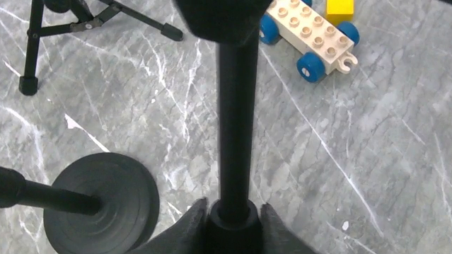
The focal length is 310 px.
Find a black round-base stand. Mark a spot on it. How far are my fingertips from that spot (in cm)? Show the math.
Where the fingertips would meet: pixel (237, 207), depth ≈ 14.9 cm
Black round-base stand: pixel (93, 238), depth ≈ 27.6 cm
Forward = object depth − fingertip depth = 27.6 − 14.9 = 12.7 cm
Right of the fingertips ≈ -13.6 cm
Down from the fingertips ≈ 4.3 cm
Distance = √(forward² + right² + down²) = √(12.7² + (-13.6)² + 4.3²) = 19.1 cm
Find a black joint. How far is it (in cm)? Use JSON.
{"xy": [233, 238], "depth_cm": 11.6}
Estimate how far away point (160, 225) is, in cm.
28.7
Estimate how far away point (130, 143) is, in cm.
31.0
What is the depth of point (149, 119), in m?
0.314
